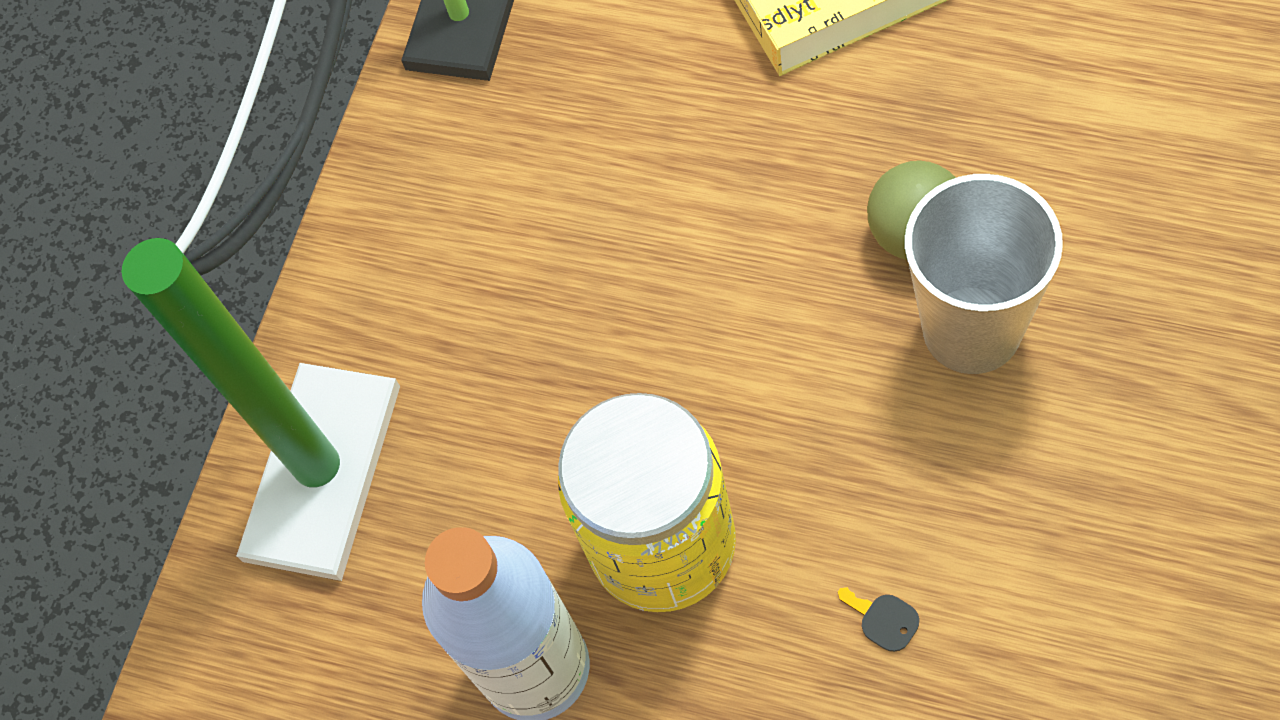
For the jar seen at (647, 501) versus the spot at (869, 199), closer to the camera is the jar seen at (647, 501).
Comparing the cup seen at (980, 264) and the spot at (370, 33), the smaller distance from the camera belongs to the cup seen at (980, 264).
Looking through the camera, the spot at (446, 72) is about 1079 mm away.
The camera sees the key seen at (884, 619) at a depth of 904 mm.
A string stretched from the spot at (42, 146) to the cup seen at (980, 264) would measure 1622 mm.
From the viewpoint of this photo, the bottle seen at (503, 624) is 778 mm away.
Of the spot at (186, 474) and the spot at (405, 267), the one nearer the lens is the spot at (405, 267).
